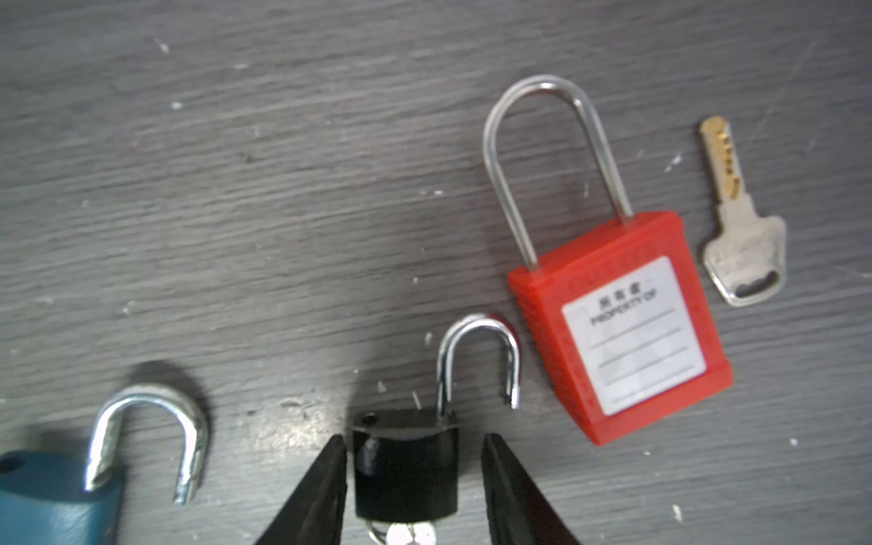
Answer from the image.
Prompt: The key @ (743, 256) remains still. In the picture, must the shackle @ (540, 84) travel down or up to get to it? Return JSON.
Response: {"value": "down"}

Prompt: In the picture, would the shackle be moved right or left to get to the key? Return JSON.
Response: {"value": "right"}

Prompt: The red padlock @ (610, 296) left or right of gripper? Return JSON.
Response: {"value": "right"}

